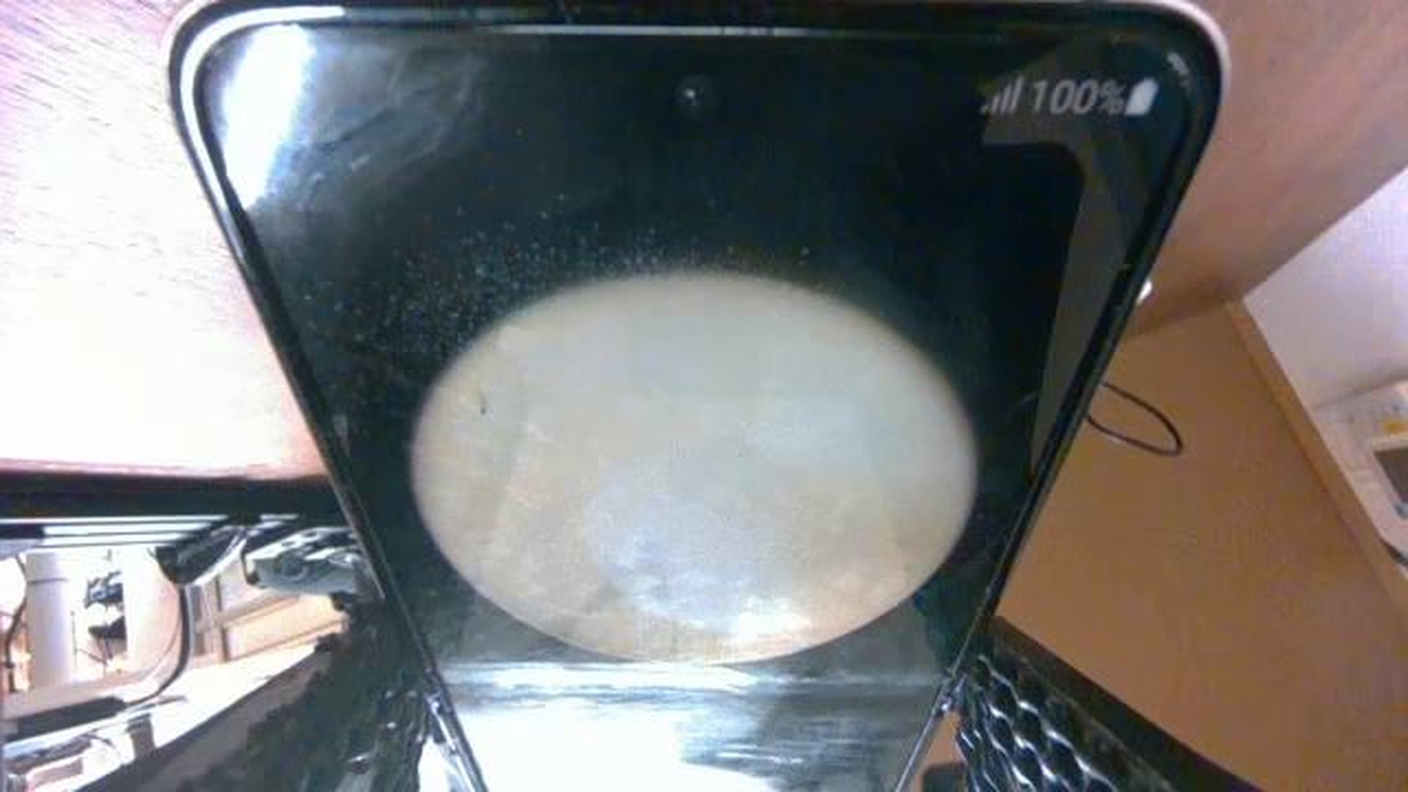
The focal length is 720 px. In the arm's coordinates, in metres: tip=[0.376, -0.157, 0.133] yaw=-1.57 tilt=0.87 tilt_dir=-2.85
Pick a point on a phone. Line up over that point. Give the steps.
Phone: pixel (696, 260)
Spot straight below the gripper: (697, 649)
Offset right in the image ≈ 0.011 m
Offset up in the image ≈ 0.046 m
Image right, in the arm's axes = (cos(yaw), sin(yaw)) = (cos(-1.57), sin(-1.57)) = (0.001, -1.000)
Image up, in the arm's axes = (-sin(yaw), cos(yaw)) = (1.000, 0.001)
Move = offset right * image right + offset up * image up = 0.011 * (0.001, -1.000) + 0.046 * (1.000, 0.001) = (0.046, -0.011) m
Goal = tip + move = (0.376, -0.157) + (0.046, -0.011) = (0.422, -0.168) m
Distance to move = sqrt(0.046^2 + (-0.011)^2) = 0.047 m
Lined up before moving (within 0.02 m)? 0.047 >= 0.02, so no
